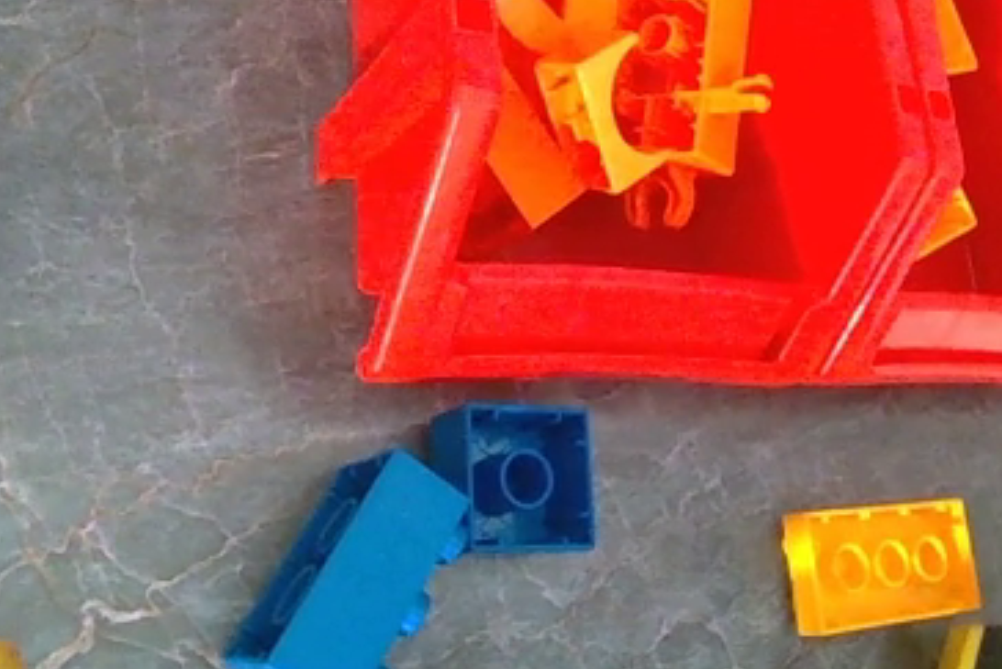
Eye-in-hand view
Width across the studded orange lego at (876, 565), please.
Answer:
0.031 metres
